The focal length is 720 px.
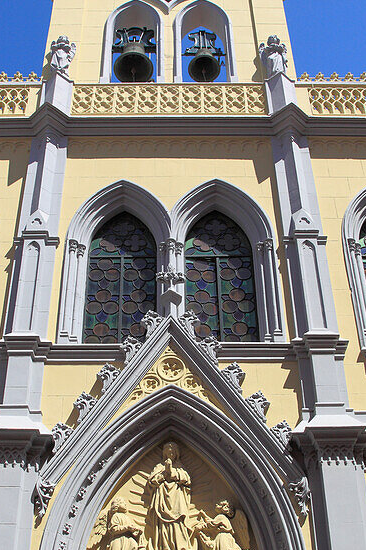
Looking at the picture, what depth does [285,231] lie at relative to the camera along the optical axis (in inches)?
435

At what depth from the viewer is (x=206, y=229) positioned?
1170cm

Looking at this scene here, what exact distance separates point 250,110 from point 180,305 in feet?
13.8

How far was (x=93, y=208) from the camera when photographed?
11495mm

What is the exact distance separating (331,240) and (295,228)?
2.16 ft

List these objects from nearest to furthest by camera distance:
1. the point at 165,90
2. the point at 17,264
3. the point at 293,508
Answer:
the point at 293,508 < the point at 17,264 < the point at 165,90

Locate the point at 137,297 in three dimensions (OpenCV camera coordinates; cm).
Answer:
(-68, 34, 1083)

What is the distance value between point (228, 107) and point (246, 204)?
216 cm

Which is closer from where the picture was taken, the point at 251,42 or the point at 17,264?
the point at 17,264

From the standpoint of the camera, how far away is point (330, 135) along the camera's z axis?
12.3 meters

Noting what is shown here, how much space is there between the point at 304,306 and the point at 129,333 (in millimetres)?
2502

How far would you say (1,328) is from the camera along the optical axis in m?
10.1

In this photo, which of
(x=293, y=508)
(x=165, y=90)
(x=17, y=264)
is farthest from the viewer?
(x=165, y=90)

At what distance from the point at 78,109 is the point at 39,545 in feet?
24.5

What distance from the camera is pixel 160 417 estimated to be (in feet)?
30.8

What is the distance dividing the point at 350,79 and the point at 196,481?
7.95 meters

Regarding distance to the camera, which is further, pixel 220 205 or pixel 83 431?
pixel 220 205

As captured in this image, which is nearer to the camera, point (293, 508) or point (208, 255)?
point (293, 508)

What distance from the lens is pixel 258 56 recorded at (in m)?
13.9

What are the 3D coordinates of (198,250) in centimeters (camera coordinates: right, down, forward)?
(24, -37, 1138)

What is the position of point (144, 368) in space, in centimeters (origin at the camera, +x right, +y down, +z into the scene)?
(-51, 125, 957)

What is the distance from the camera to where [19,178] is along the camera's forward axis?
1179cm

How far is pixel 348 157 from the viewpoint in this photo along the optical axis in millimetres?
12142
